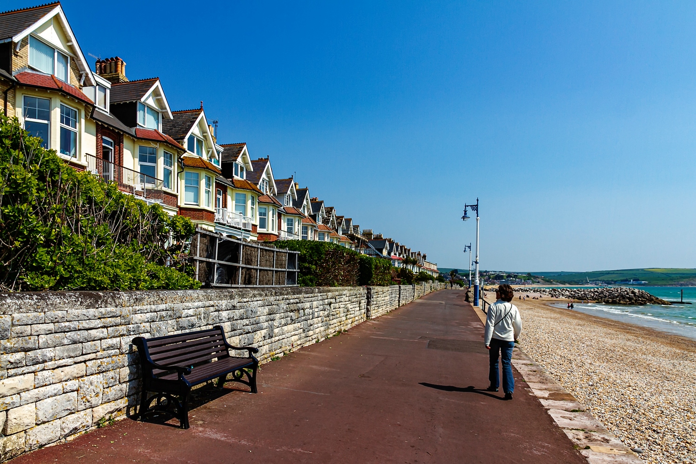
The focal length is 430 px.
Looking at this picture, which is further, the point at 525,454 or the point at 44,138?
the point at 44,138

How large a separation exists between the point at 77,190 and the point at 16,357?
6.94ft

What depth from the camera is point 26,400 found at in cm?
379

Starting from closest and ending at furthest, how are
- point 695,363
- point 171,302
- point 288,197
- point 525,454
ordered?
1. point 525,454
2. point 171,302
3. point 695,363
4. point 288,197

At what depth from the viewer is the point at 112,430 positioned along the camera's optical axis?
4.53m

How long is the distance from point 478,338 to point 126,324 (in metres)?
11.2

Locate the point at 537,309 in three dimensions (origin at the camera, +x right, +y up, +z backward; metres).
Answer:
(19.39, -7.92, -44.50)

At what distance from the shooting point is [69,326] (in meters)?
4.17

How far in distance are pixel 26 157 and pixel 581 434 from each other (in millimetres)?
7043

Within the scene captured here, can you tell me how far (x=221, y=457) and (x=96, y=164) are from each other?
56.6 feet

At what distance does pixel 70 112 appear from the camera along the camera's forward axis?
1579 centimetres

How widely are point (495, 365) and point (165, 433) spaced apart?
4.95m

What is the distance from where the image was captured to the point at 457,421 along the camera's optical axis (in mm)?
5590

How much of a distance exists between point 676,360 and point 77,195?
17.3 meters

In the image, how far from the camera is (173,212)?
2262 cm

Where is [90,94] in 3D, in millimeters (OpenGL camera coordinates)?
(-11330, 6027, -19078)

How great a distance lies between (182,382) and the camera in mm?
4707

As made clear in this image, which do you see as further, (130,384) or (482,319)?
(482,319)

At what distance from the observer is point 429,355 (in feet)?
33.9

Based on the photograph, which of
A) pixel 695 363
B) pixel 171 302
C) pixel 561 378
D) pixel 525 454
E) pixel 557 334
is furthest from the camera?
pixel 557 334

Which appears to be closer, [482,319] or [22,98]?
[22,98]

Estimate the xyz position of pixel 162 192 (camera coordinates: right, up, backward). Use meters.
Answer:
(-9.20, 1.95, -21.55)

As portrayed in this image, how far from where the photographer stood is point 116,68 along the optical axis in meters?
23.3
